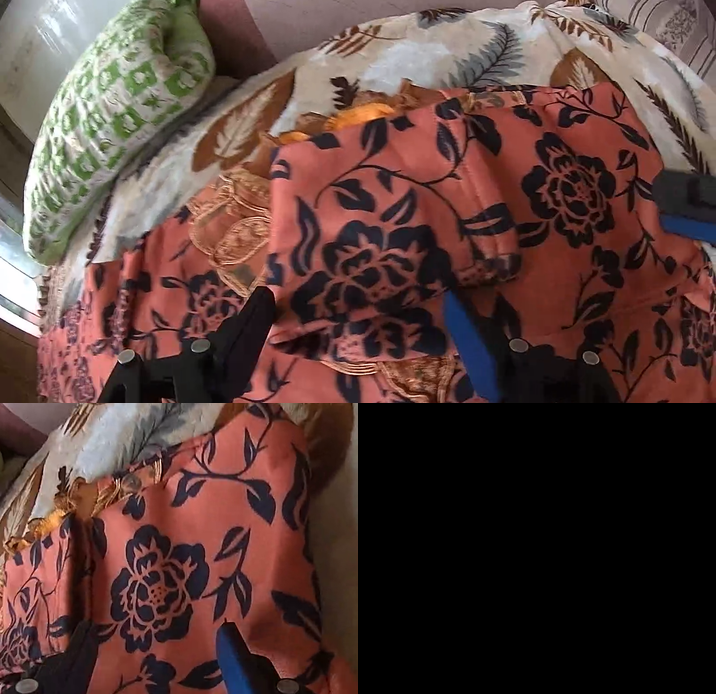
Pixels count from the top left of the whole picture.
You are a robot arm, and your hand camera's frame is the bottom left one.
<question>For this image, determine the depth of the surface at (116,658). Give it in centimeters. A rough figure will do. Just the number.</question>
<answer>18</answer>
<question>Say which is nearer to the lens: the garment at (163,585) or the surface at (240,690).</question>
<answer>surface at (240,690)</answer>
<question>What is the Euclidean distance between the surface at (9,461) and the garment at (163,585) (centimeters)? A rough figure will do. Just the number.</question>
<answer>48</answer>
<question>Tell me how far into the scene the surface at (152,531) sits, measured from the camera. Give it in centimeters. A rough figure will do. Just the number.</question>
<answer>19</answer>
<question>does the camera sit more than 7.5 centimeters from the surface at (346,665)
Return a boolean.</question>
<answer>True</answer>
